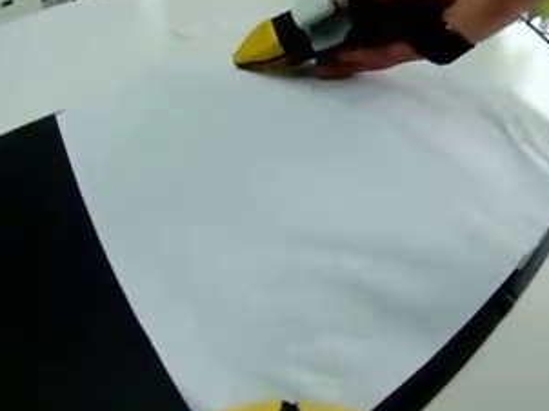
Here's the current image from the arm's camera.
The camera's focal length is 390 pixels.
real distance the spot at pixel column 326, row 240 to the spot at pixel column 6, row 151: 242 millimeters.
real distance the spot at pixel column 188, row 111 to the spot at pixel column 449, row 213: 191 millimeters.
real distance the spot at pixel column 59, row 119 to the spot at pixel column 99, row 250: 164 millimeters.
